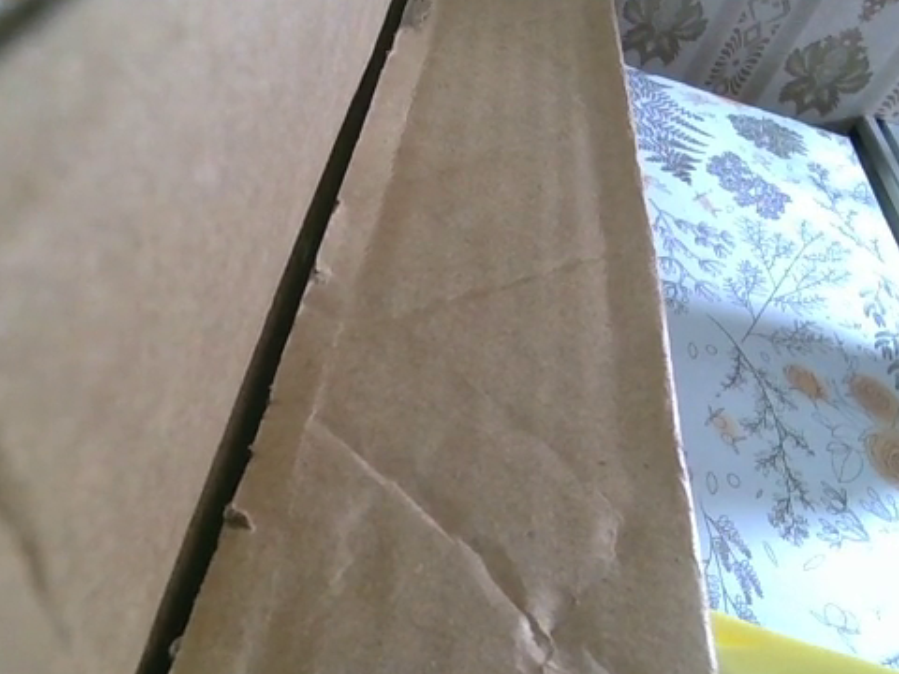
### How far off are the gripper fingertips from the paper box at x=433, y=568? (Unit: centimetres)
I'd put it at 2.9cm.

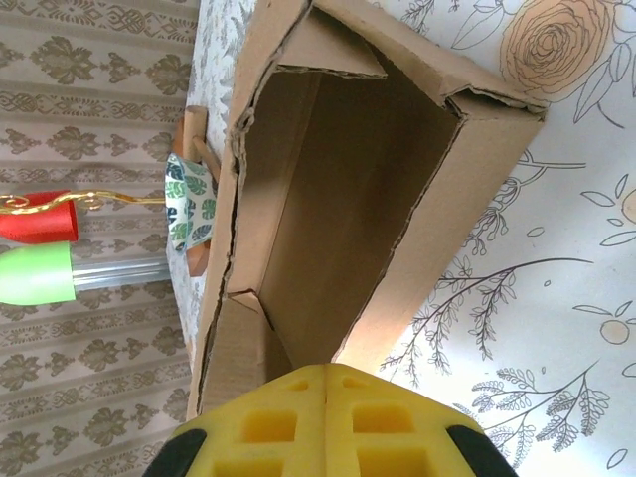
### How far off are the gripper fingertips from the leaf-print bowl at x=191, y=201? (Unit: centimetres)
I'd put it at 36.4cm.

